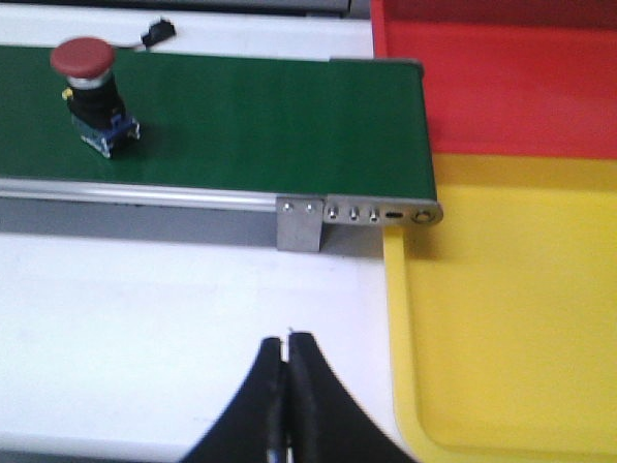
In the wrist camera frame, the gripper points at the red button located at column 93, row 95 by going up.
I need to move sideways to line up with the yellow tray located at column 514, row 342, and the move is 15.5 centimetres right.
With respect to the gripper tips, the lateral displacement of the red button located at column 93, row 95 is 12.8 centimetres left.
